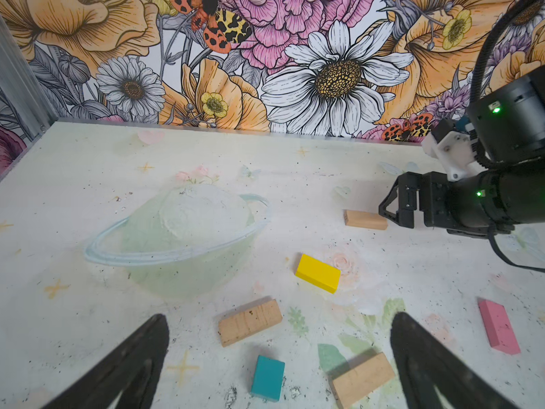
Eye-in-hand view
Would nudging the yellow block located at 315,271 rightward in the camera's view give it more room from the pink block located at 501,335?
no
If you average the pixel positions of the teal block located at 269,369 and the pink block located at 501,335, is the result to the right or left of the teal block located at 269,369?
right
